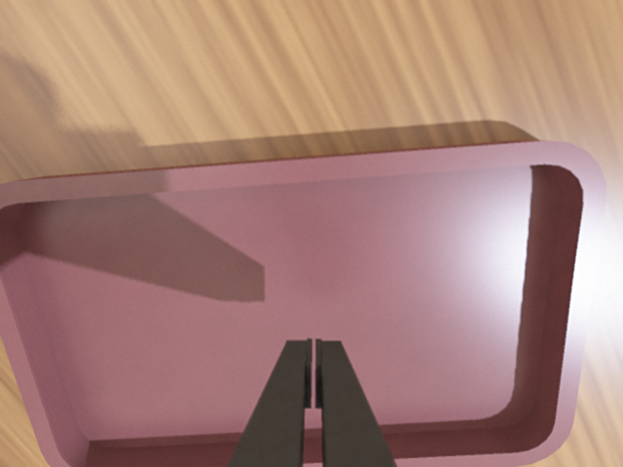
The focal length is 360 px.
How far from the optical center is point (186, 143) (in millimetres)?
131

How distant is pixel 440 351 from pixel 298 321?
0.202 ft

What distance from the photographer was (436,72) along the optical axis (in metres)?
0.124

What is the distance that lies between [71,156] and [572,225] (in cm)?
18.4

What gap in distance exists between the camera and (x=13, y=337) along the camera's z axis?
13.5 cm

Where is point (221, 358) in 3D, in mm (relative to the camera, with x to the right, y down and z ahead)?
(-38, 53, 152)

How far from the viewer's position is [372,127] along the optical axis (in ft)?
0.425

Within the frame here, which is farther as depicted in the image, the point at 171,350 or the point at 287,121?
the point at 171,350

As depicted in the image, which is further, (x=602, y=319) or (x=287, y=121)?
(x=602, y=319)

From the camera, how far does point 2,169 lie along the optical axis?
0.135m

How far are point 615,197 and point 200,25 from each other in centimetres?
16.4

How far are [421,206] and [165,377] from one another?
0.129 meters

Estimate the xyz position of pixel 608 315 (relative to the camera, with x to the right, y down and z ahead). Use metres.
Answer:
(0.124, 0.034, 0.149)

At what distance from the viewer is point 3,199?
0.121 metres

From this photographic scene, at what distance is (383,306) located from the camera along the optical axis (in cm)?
14.5

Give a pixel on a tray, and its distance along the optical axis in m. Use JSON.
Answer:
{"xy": [261, 268], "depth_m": 0.141}

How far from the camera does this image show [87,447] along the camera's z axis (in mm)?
162
